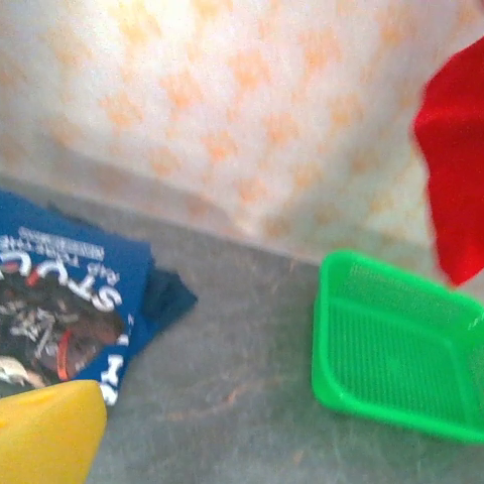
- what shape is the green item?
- rectangular with rounded corners
- How far is the fingertip position from the blue t-shirt at column 45, row 304? Measure in inches.
- 17.2 in.
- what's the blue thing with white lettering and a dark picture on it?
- looks like a t-shirt
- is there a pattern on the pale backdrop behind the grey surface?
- Yes, it has a repeating orange pattern.
